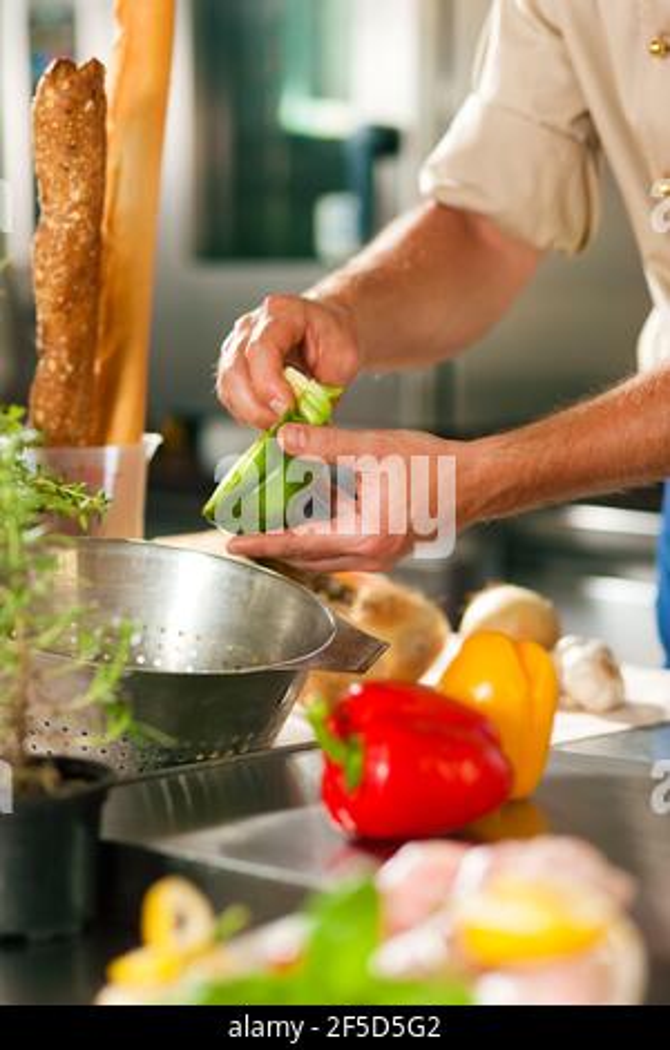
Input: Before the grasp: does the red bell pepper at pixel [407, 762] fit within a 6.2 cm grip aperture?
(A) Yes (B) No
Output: (B)
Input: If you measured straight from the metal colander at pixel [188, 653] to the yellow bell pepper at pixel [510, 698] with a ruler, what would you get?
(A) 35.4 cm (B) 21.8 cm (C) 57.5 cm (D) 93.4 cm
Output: (A)
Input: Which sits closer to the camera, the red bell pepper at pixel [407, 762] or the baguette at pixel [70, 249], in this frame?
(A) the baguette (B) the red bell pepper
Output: (B)
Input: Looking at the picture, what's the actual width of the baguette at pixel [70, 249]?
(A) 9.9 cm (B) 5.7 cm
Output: (B)
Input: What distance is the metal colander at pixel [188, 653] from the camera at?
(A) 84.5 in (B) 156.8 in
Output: (A)
